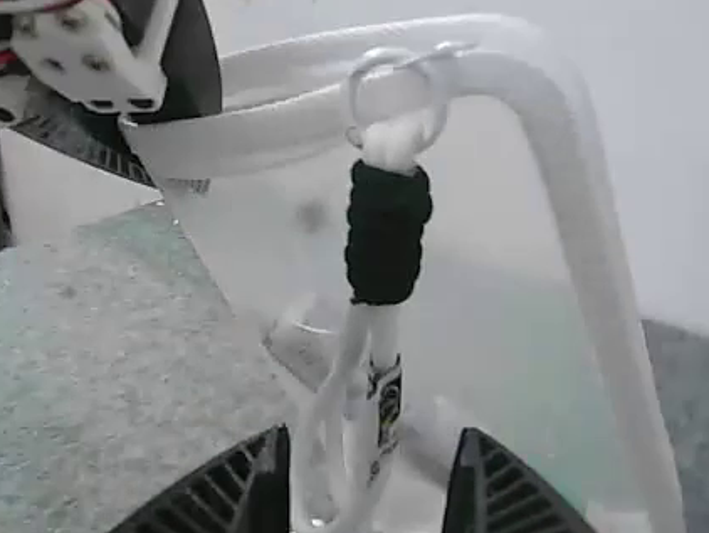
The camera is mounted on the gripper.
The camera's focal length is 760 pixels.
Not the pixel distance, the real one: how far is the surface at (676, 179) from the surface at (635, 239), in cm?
roughly 5.1 centimetres

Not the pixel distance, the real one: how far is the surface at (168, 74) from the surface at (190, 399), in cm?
roughly 24.3 centimetres

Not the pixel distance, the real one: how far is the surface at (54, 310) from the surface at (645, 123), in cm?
roughly 39.3 centimetres

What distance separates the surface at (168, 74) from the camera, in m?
roughly 0.183 metres

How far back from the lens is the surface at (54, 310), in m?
roughly 0.488 metres

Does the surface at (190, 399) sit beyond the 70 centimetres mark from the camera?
no

